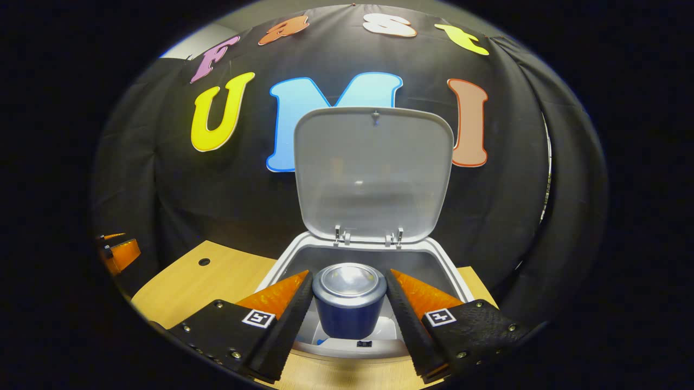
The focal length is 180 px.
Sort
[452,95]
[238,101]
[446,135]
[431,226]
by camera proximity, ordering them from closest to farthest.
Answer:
[446,135]
[431,226]
[452,95]
[238,101]

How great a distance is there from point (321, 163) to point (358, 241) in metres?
0.135

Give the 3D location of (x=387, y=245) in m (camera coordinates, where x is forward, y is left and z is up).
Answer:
(0.235, -0.055, -0.072)

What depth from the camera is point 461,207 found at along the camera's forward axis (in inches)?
16.65

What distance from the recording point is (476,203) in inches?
16.29

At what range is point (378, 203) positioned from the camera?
22.2cm

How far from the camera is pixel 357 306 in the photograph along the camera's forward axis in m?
0.104

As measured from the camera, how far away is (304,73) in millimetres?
330

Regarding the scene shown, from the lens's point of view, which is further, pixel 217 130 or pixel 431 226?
pixel 217 130

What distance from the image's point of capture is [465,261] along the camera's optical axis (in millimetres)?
484

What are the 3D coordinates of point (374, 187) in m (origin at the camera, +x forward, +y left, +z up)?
(0.212, -0.032, 0.018)

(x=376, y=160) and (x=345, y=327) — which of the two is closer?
(x=345, y=327)

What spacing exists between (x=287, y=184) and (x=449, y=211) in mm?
453

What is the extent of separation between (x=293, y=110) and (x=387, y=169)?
12.55 inches

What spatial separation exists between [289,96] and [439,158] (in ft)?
1.284

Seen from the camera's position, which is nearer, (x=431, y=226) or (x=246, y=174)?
(x=431, y=226)

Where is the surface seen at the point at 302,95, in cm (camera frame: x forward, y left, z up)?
(34.2, 11.4, 29.5)

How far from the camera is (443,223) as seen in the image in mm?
445

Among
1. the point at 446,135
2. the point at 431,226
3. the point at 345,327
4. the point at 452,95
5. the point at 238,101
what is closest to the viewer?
the point at 345,327

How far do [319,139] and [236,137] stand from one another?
0.389 m

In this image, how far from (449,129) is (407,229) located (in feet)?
0.530

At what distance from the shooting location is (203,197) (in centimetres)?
47.9

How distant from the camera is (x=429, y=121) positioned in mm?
162
